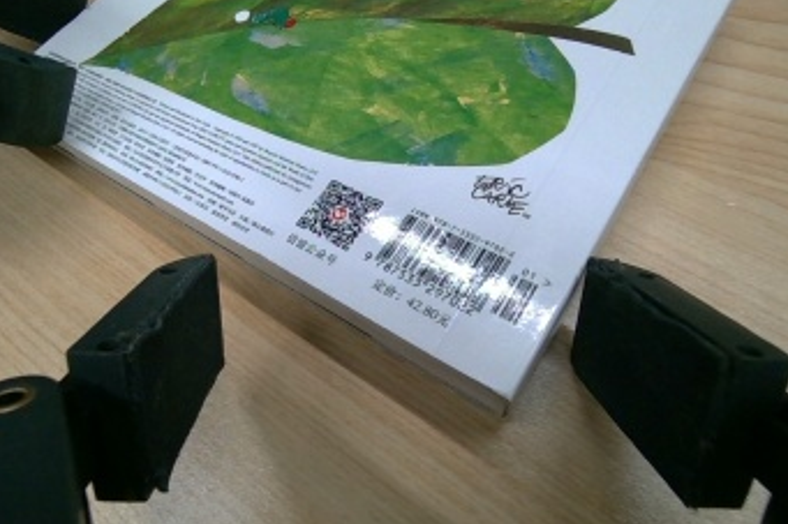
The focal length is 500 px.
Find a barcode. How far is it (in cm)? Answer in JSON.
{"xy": [428, 255], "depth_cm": 9.3}
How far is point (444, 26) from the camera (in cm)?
12.6
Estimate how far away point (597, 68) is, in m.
0.106
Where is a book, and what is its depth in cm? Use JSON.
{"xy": [398, 139], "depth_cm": 10.7}
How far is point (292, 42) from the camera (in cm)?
13.7
